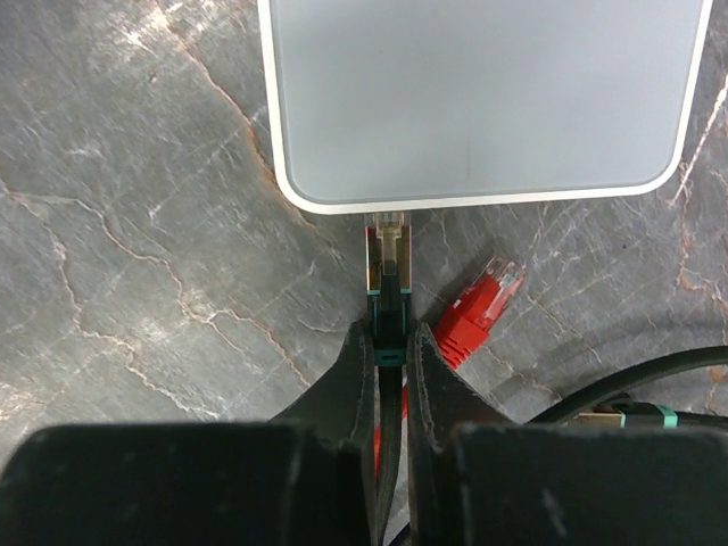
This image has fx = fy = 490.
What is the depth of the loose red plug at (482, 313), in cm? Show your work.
Actual size ≈ 1.4 cm
Endpoints: (461, 293), (494, 325)
Size in the image = sqrt((494 - 461)^2 + (325 - 293)^2) = 46 px
Depth = focal length * actual size / size in the image = 490 * 1.4 / 46 = 14.9 cm
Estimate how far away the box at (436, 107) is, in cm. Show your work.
Actual size ≈ 10.2 cm
Endpoints: (269, 107), (691, 107)
Size in the image = 691 - 269 = 422 px
Depth = focal length * actual size / size in the image = 490 * 10.2 / 422 = 11.8 cm
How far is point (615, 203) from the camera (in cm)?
15.4
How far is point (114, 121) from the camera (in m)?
0.118
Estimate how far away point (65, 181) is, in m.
0.121
